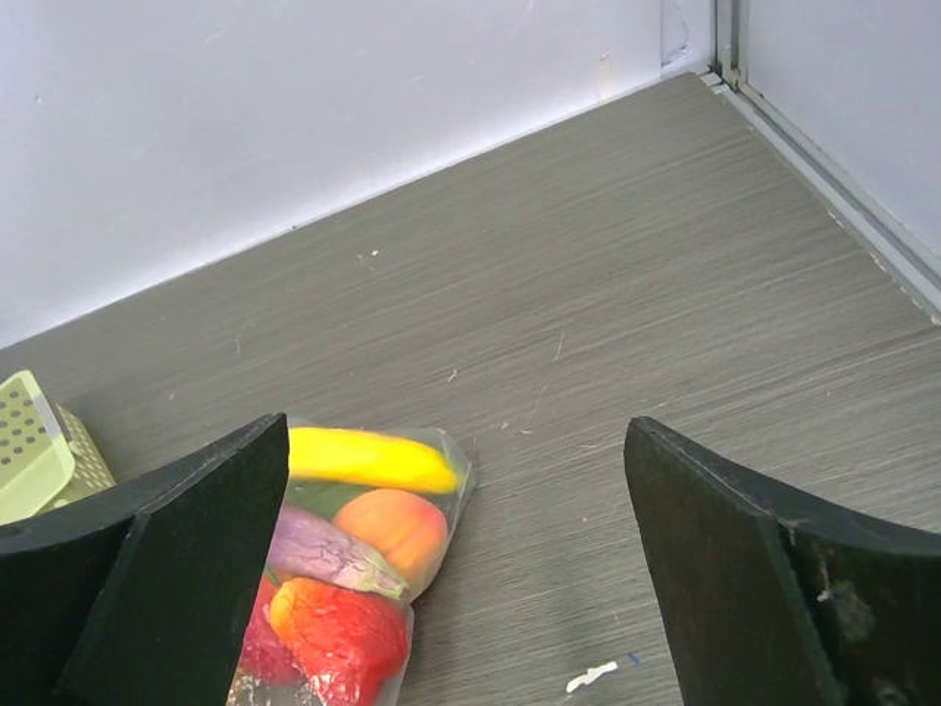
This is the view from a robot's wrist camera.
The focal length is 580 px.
Lining my fingers up with the yellow banana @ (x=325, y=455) takes a sideways move of 8.6 cm to the left.
Counting only the direction the gripper points, the yellow banana is ahead of the jaw tips by 11.0 cm.
